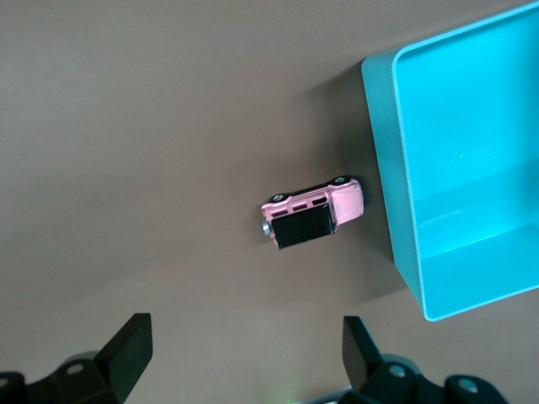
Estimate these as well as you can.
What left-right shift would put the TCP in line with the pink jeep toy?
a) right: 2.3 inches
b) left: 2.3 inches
a

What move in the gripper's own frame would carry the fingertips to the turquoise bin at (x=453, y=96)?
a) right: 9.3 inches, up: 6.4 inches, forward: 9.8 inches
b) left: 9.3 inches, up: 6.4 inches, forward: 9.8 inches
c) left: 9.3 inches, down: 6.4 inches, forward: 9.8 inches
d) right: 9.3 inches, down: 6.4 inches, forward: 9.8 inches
a

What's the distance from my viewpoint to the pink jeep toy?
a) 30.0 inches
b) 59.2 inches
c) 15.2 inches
c

